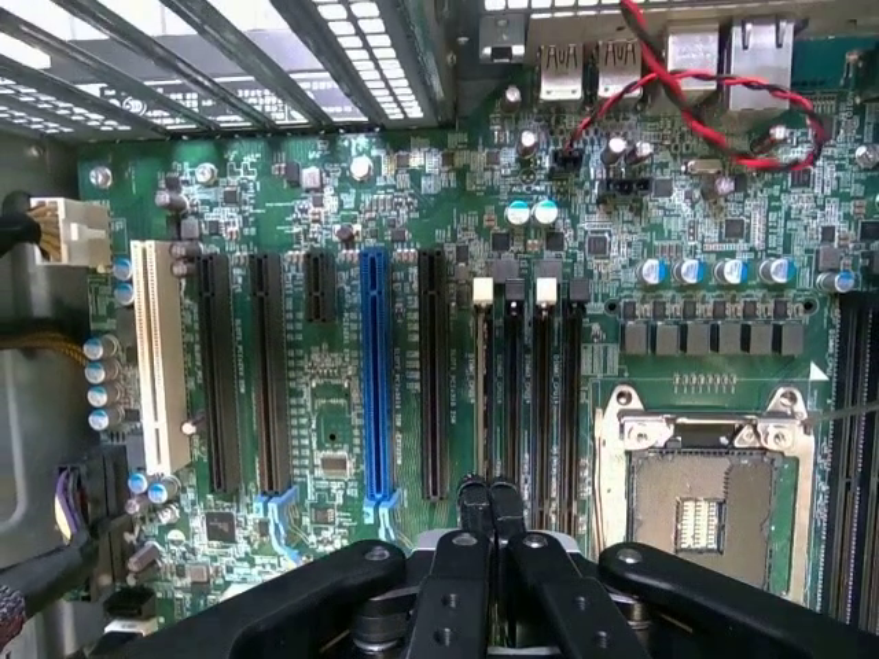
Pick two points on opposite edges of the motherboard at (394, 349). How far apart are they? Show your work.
Actual span ≈ 26.9 cm
Opposite edges: (97, 358), (837, 338)
Apparent span = √((837 − 97)² + (358 − 338)²) = 740 px
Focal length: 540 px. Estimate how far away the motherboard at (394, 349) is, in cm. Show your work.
Depth = focal length × actual span ÷ apparent span = 540 × 26.9 ÷ 740 = 19.6 cm
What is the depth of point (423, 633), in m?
0.075
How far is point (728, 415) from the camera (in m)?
0.187
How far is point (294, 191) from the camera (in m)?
0.197
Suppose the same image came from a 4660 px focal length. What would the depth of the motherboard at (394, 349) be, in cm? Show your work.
Depth = focal length × actual span ÷ apparent span = 4660 × 26.9 ÷ 740 = 169.4 cm
